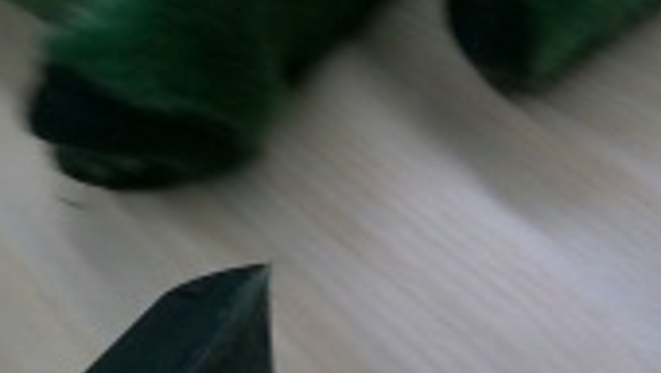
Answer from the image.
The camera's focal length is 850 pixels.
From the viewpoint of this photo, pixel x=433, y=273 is 13.4 centimetres away.
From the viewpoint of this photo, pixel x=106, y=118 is 13.7 centimetres away.
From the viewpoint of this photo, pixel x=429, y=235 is 13.8 centimetres away.
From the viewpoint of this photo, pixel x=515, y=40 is 13.7 centimetres away.
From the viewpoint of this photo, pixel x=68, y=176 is 16.2 centimetres away.
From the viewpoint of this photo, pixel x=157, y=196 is 15.5 centimetres away.
